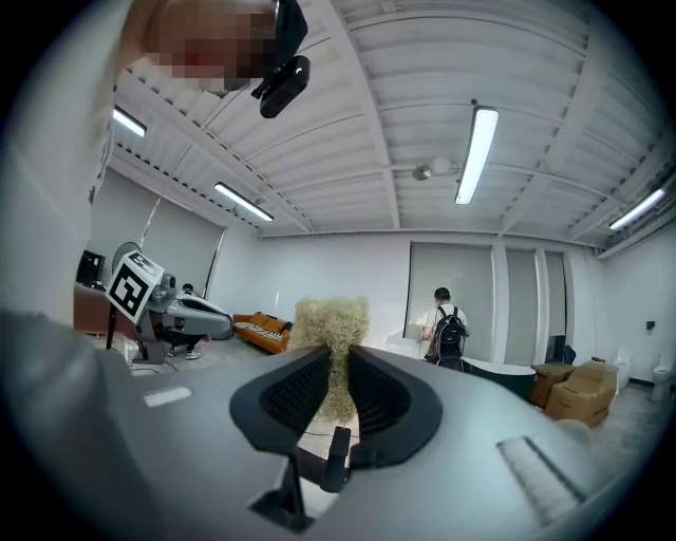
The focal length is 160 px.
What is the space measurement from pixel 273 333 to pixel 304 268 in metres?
1.511

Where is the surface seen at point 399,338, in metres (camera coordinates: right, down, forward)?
(0.925, 1.100, 2.279)

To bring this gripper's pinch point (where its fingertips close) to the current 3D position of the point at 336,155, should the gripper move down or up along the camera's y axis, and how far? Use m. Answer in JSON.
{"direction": "up", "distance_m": 1.349}

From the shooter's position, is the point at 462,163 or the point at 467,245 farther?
the point at 467,245

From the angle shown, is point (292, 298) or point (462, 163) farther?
point (292, 298)

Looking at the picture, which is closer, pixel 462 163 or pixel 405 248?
pixel 462 163

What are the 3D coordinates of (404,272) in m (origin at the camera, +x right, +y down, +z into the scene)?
(1.096, 0.071, 2.632)

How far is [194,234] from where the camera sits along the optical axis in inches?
117.11

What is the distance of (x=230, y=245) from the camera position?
3619 mm

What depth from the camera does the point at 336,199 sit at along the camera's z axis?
8.133ft

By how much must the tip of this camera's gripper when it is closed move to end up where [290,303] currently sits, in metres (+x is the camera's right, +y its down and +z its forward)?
(-1.076, 0.737, 3.280)

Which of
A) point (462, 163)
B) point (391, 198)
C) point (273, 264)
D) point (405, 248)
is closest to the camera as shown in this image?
point (462, 163)

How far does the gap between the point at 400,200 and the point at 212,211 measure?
4170 millimetres

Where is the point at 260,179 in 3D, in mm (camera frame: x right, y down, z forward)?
(-1231, -1372, 2130)

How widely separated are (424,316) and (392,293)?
654 millimetres

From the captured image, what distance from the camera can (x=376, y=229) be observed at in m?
2.834

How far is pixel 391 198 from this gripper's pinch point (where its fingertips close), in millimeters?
2164

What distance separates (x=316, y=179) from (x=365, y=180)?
0.687m

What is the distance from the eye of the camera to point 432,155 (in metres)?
1.349

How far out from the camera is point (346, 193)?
7.564ft

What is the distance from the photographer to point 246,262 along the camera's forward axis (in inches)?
156.99

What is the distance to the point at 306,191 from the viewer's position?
93.52 inches

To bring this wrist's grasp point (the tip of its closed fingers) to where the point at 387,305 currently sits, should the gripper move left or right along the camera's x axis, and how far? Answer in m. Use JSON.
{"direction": "right", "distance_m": 0.798}

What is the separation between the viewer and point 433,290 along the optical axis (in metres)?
2.442

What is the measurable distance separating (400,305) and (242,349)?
9.990ft

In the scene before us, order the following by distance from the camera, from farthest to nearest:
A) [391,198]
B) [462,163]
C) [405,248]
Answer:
[405,248]
[391,198]
[462,163]

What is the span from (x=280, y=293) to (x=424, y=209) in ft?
11.068
